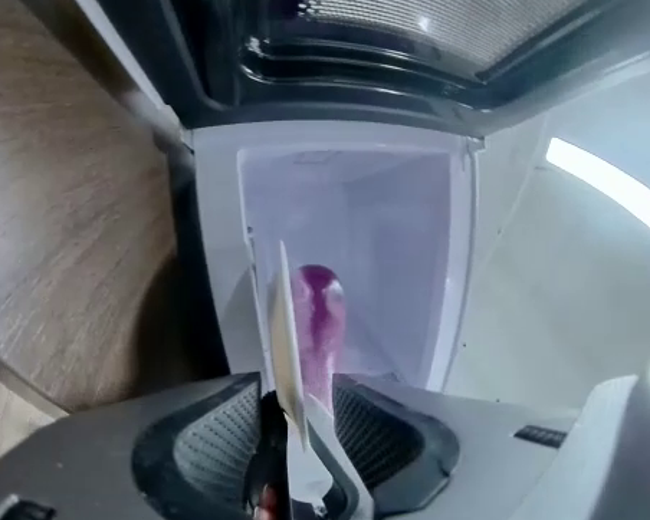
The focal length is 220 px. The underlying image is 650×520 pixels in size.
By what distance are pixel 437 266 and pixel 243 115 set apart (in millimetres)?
199

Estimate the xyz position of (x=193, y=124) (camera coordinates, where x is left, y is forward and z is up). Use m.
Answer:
(0.076, 0.103, 0.082)

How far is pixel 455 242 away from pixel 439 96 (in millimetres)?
122

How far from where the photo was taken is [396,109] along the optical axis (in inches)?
4.54

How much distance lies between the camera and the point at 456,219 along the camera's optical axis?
0.584ft

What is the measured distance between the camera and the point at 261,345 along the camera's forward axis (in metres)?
0.160

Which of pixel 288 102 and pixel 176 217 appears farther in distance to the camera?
pixel 176 217

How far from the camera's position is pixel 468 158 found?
0.553ft

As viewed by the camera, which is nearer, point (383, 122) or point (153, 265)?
point (153, 265)

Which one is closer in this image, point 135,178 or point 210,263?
point 135,178

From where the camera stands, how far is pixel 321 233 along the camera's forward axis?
417 mm

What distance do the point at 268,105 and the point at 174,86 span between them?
4.9cm

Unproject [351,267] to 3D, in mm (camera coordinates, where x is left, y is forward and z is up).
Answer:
(-54, 438, -16)

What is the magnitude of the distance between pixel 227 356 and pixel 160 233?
0.109m

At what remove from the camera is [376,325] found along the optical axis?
355 mm

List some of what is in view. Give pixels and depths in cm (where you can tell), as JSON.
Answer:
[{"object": "plate", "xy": [288, 342]}, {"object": "eggplant", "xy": [318, 315], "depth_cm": 15.1}]

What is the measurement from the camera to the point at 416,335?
23.8cm

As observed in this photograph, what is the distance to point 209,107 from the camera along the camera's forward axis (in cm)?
9.1
